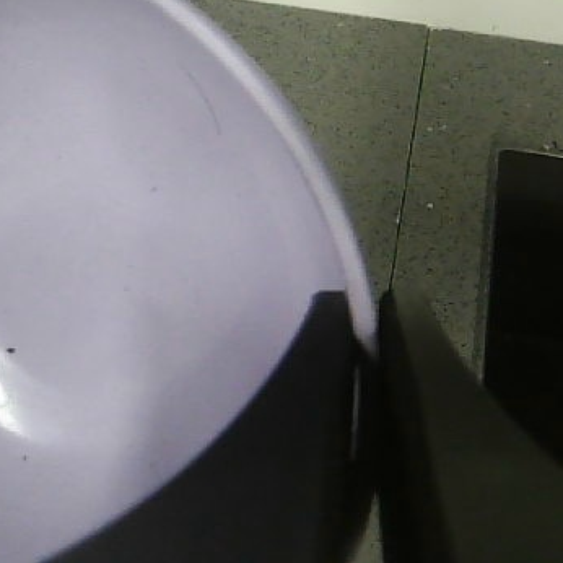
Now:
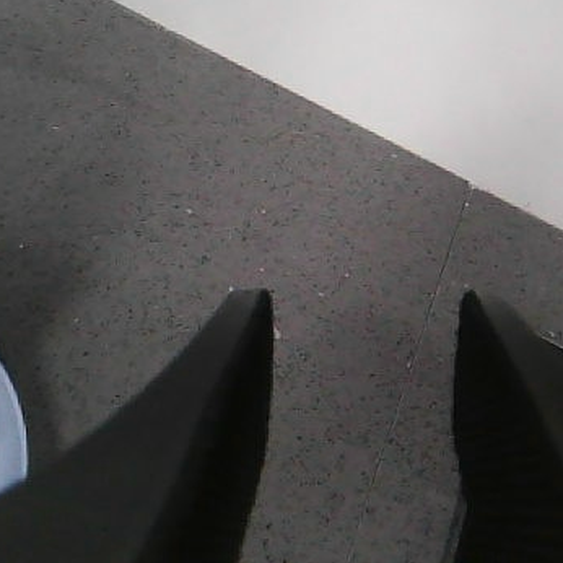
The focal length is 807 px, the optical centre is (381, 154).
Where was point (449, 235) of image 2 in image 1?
[416, 83]
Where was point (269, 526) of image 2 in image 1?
hidden
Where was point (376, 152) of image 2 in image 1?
[321, 27]
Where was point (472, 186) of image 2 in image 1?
[431, 28]
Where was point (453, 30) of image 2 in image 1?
out of view
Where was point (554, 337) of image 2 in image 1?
[549, 149]
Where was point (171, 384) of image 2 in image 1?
on the gripper
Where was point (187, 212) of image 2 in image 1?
hidden
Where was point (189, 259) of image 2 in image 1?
hidden
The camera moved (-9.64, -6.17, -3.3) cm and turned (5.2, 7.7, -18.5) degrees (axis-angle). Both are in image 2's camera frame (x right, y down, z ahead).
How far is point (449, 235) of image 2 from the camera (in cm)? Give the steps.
In image 1: (416, 83)
Lens distortion: small
Without the rotation = (416, 83) rotated by (-5.2, -7.7, 18.5) degrees = (318, 153)
Shift in x = 318 − 449 = -131 px
Pixels from centre = 318 − 381 = -63 px
Depth = (focal length × move right − pixels from centre × move ahead) / shift = (807 × (-9.64) − (-63) × (-3.3)) / (-131) = (-7779.48 − 207.9) / (-131) = -7987.38 / (-131) = 61.0 cm
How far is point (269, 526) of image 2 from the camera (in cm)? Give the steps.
In image 1: hidden, so can't triangulate
Depth by eye ≈ 45.4 cm
